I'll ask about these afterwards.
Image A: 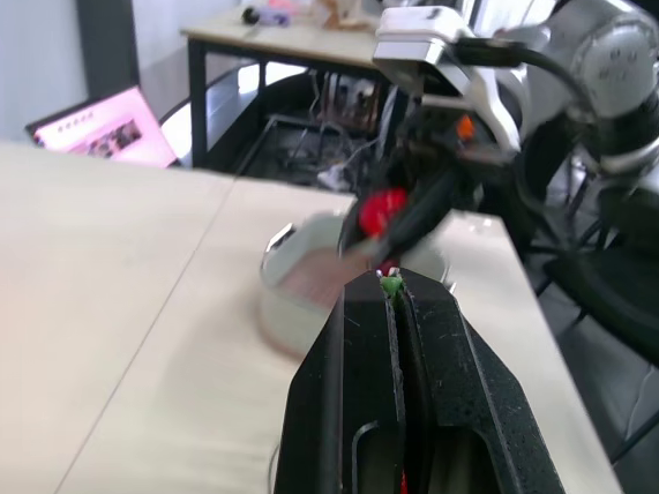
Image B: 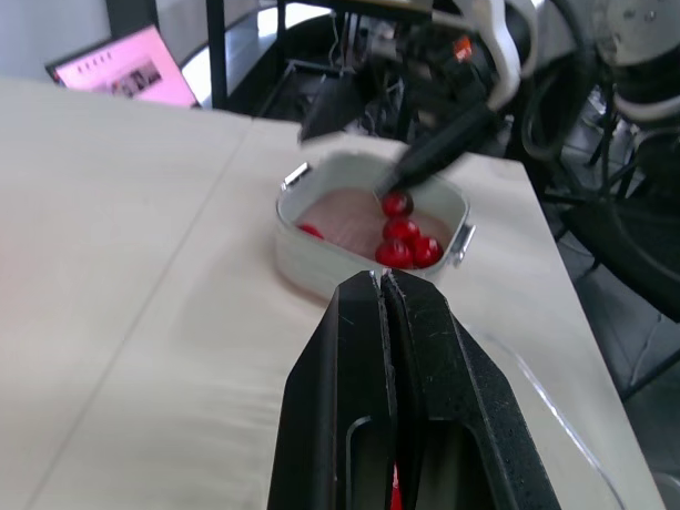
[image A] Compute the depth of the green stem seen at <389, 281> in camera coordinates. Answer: 86 mm from the camera.
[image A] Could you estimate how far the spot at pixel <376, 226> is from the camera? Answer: That's 261 mm.
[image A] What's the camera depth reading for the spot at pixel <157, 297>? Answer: Maybe 439 mm.
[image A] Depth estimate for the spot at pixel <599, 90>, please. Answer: Depth: 276 mm.
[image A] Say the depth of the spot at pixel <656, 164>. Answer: The depth is 306 mm.
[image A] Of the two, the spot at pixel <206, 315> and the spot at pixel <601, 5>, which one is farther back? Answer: Farther: the spot at pixel <206, 315>
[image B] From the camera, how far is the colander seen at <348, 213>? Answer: 437 mm from the camera.
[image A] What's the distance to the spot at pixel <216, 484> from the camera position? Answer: About 298 mm.
